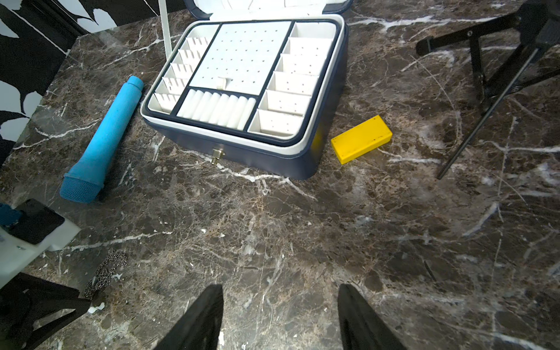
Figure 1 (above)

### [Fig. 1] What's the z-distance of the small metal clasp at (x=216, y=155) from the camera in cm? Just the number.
24.3

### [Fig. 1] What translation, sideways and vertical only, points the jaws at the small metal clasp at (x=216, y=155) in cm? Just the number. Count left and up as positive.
(+7.7, +0.5)

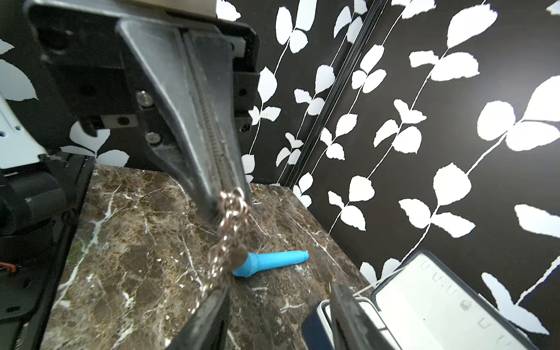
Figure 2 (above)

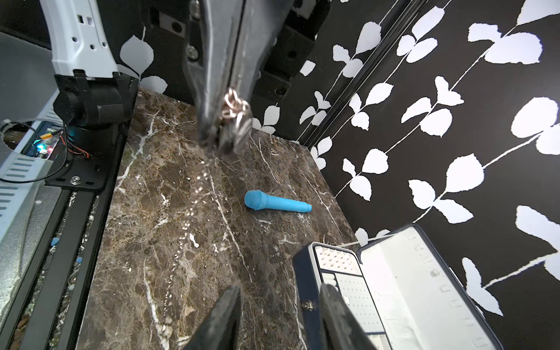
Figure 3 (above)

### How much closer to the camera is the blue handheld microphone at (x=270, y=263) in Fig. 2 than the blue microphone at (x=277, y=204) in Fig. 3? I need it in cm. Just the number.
7.3

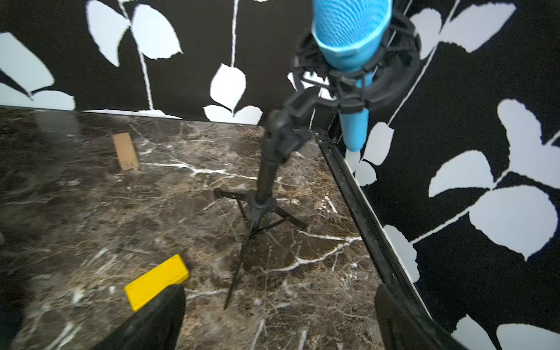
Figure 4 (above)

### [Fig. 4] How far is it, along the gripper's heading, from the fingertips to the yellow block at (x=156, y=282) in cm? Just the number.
8.9

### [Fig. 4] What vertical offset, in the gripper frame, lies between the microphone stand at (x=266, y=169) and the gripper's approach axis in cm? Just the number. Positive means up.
+1.4

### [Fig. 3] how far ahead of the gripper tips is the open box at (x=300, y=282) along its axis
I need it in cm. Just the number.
23.2

